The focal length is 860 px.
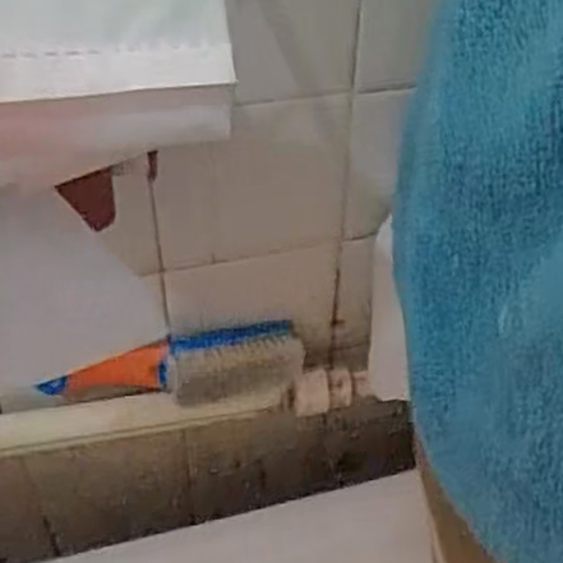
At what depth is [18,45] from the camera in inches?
7.19

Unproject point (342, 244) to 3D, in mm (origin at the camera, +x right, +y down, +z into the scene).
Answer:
(38, -23, 530)

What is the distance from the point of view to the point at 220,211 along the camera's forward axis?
1.582ft

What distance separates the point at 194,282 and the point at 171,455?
0.167 meters

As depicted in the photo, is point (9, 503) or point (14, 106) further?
point (9, 503)

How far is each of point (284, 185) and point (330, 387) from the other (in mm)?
150

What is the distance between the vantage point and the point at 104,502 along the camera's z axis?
2.141ft

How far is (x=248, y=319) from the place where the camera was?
0.564 metres

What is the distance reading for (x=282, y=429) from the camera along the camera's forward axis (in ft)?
2.021

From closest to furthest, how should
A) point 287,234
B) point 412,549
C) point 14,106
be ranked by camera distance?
point 14,106 < point 287,234 < point 412,549

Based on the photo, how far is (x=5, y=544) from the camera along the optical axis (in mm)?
663

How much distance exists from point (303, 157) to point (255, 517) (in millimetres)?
257

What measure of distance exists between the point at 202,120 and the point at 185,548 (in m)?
0.433

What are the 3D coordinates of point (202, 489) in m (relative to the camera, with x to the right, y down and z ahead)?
(-0.058, 0.155, 0.651)

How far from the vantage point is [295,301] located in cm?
56.5

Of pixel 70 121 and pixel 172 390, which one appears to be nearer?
pixel 70 121

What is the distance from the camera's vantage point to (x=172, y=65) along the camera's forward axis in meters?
0.189

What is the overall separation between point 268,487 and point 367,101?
13.02 inches

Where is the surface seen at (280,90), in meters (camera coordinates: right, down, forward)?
(-0.001, -0.097, 0.431)

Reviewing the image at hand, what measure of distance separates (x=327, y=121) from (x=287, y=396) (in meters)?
0.192

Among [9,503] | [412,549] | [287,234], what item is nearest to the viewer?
[287,234]

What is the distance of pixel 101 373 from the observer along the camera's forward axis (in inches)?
21.03
